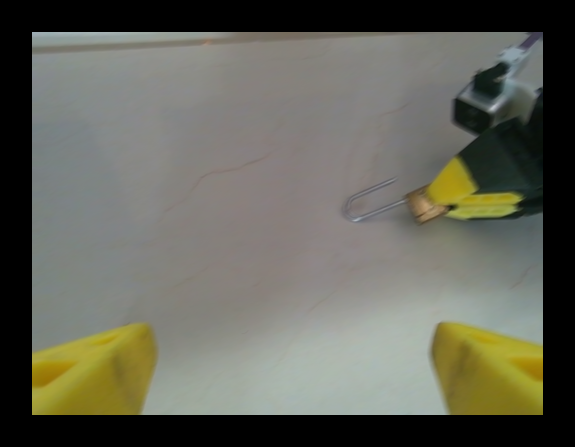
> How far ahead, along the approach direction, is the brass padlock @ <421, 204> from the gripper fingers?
Close to 18.2 cm.
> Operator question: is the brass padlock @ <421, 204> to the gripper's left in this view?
no
